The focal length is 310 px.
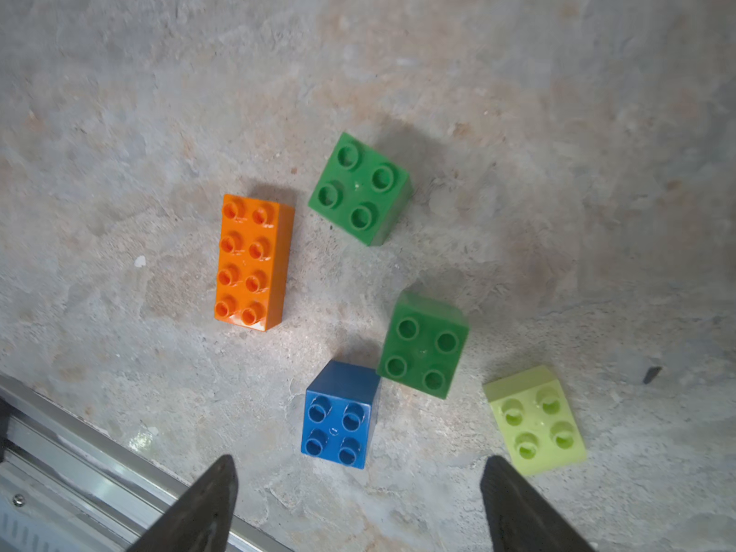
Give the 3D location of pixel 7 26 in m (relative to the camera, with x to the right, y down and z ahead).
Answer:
(-0.229, -0.148, 0.198)

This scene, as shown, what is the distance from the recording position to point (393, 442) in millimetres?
177

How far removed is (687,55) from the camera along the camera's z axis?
0.443ft

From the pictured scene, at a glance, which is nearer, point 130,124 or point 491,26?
point 491,26

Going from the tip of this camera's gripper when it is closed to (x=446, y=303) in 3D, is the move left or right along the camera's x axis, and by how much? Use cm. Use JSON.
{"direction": "right", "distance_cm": 4.2}

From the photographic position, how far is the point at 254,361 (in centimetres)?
18.9

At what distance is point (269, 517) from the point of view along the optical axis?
0.199 m

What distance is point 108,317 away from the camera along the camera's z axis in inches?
8.14

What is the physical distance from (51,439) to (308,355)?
0.228 meters

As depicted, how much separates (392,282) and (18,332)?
0.283 metres

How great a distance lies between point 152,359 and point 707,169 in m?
0.312

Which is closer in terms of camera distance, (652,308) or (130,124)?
(652,308)

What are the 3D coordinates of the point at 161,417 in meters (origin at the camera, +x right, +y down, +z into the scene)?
(-0.143, 0.091, 0.207)

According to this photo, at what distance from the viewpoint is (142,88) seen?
18.4 centimetres

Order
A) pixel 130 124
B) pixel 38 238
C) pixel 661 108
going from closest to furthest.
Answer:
pixel 661 108
pixel 130 124
pixel 38 238

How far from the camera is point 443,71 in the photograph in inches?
6.02

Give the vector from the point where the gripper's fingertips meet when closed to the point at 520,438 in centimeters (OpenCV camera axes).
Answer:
(7.3, 1.7, 5.0)

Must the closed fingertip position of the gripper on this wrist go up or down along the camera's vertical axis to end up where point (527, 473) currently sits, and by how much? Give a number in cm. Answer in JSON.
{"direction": "down", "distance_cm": 3.3}

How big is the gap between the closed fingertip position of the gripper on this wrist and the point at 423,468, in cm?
10.2

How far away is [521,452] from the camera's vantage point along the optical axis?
14.5 cm

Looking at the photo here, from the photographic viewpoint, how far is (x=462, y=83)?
15.2cm

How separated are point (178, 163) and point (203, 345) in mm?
104

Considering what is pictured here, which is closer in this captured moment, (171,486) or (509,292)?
(509,292)

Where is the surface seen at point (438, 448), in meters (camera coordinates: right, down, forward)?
(0.040, 0.091, 0.173)

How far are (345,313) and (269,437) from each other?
0.092m

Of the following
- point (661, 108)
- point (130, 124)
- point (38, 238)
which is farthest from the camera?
point (38, 238)

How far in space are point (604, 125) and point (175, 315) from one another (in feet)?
0.822
